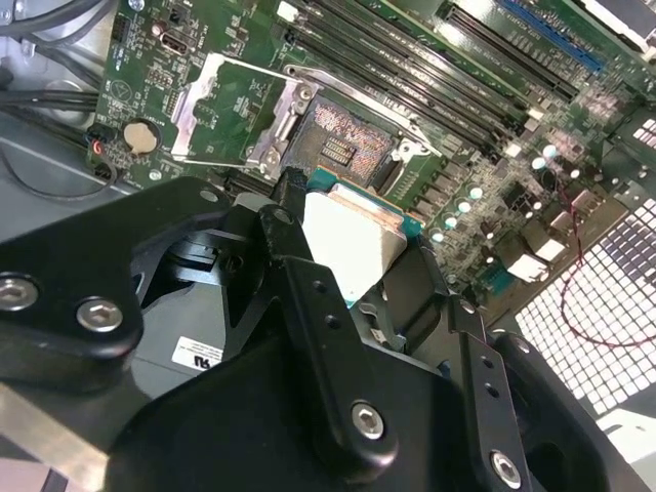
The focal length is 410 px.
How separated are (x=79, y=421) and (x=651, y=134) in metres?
0.286

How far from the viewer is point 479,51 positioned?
221 millimetres

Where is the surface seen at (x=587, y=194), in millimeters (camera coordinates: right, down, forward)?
(166, -32, 255)

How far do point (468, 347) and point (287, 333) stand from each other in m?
0.045

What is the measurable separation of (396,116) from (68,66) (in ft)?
0.663

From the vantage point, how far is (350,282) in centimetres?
15.9

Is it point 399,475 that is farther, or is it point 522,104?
point 522,104

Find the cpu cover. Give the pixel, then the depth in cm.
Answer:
[188, 110], 19.8 cm

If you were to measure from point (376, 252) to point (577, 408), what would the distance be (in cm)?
7.7

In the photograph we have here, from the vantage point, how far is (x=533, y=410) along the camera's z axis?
100 mm

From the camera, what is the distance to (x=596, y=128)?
0.246 m

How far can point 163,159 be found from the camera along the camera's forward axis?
26.5cm

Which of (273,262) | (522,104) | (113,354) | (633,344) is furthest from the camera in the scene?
(522,104)

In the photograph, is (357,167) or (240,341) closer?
(240,341)

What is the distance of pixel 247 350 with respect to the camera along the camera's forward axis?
74 millimetres

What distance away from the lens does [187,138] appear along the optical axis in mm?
211

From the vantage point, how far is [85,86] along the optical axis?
0.837ft

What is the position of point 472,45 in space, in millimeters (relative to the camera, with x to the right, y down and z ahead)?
(79, -108, 219)
